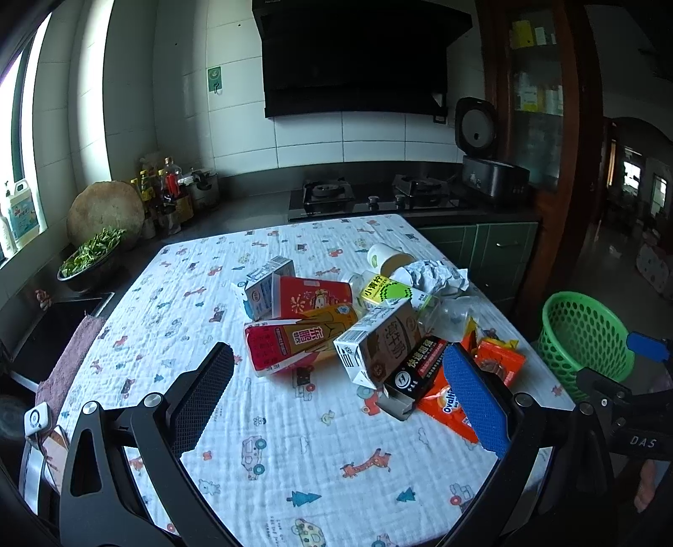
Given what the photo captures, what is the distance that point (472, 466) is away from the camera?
184mm

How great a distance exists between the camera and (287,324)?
0.959 feet

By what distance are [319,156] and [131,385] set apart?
3.951 feet

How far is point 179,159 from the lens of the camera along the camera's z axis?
3.484 feet

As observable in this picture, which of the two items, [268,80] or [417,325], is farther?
[268,80]

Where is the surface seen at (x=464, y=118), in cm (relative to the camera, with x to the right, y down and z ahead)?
(59.2, -72.3, 97.0)

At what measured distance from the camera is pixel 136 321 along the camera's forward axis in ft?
1.314

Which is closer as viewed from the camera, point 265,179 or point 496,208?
point 496,208

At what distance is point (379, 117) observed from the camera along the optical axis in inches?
44.09

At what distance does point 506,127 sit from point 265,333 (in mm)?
1501

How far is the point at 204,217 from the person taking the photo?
97.5 centimetres

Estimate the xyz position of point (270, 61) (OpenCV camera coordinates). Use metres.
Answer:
(-0.302, -0.926, 0.833)

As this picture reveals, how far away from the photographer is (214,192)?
105.6cm

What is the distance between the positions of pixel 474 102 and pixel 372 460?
54.02 inches

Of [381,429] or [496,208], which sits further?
[496,208]

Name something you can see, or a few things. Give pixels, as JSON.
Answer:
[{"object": "dark sink", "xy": [55, 328]}]

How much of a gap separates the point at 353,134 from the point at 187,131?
0.845 metres

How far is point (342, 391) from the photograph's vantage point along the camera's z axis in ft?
0.950
